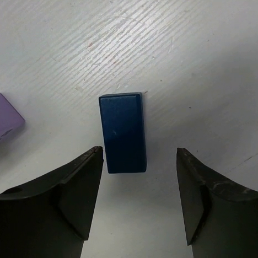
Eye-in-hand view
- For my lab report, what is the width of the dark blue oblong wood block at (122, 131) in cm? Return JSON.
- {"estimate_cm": 3}
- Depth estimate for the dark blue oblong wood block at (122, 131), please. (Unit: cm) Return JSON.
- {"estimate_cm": 16}
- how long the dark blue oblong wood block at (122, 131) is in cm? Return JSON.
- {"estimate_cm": 6}
